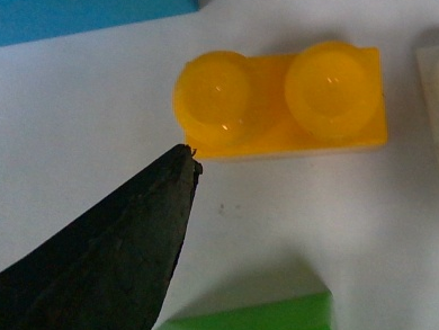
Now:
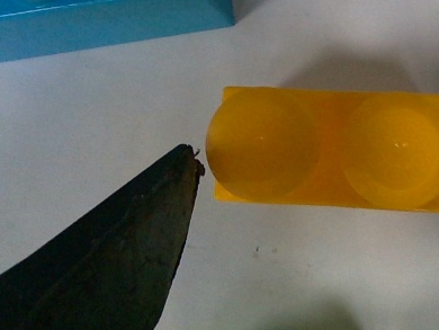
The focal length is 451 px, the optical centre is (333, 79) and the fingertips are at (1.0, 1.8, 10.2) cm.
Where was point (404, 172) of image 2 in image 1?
[338, 102]
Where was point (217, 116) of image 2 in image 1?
[180, 79]
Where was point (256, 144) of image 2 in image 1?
[213, 94]
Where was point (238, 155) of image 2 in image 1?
[198, 105]
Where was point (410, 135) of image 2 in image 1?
[341, 73]
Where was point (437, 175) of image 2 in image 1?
[366, 103]
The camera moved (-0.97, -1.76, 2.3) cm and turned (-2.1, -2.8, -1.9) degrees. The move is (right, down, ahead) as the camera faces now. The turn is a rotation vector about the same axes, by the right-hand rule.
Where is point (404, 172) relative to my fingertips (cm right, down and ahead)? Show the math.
Match in image 1: (338, 102)
Lens distortion: small
Without the rotation = (338, 102) rotated by (2.1, 2.8, 1.9) degrees = (360, 86)
Disparity in y = 86 - 172 = -86 px
Pixels from centre = 86 - 79 = 7 px
Depth = (focal length * move down - pixels from centre * move ahead) / disparity = (451 * (-1.76) - 7 * 2.3) / (-86) = (-793.76 - 16.1) / (-86) = -809.86 / (-86) = 9.4 cm
Right of the camera = (x - centre x) * depth / focal length = (404 - 333) * 9.4 / 451 = 1.5 cm
Down from the camera = (y - centre y) * depth / focal length = (172 - 79) * 9.4 / 451 = 1.9 cm
From the fingertips = (right, down, depth) - fingertips = (1.5, 1.9, 9.4) - (1.0, 1.8, 10.2) = (0.5, 0.1, -0.8) cm
Would the fingertips close on that exact spot? yes
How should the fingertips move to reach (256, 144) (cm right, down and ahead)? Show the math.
Match in image 1: (213, 94)
Lens distortion: small
Without the rotation = (213, 94) rotated by (2.1, 2.8, 1.9) degrees = (236, 74)
Disparity in y = 74 - 144 = -70 px
Pixels from centre = 74 - 79 = -5 px
Depth = (focal length * move down - pixels from centre * move ahead) / disparity = (451 * (-1.76) - (-5) * 2.3) / (-70) = (-793.76 - (-11.5)) / (-70) = -782.26 / (-70) = 11.2 cm
Right of the camera = (x - centre x) * depth / focal length = (256 - 333) * 11.2 / 451 = -1.9 cm
Down from the camera = (y - centre y) * depth / focal length = (144 - 79) * 11.2 / 451 = 1.6 cm
From the fingertips = (right, down, depth) - fingertips = (-1.9, 1.6, 11.2) - (1.0, 1.8, 10.2) = (-2.9, -0.2, 1.0) cm
Would the fingertips close on that exact spot? maybe
